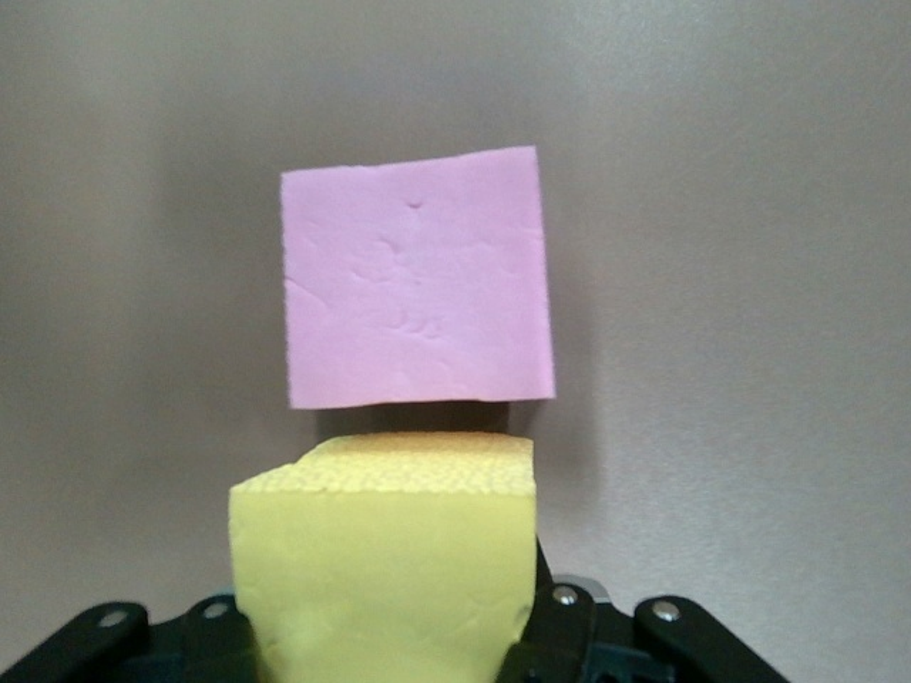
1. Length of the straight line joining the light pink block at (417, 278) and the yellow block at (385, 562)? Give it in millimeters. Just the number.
65
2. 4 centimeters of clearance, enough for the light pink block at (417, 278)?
no
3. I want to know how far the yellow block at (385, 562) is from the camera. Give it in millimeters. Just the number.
97
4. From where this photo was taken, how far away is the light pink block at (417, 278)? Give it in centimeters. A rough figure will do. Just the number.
13
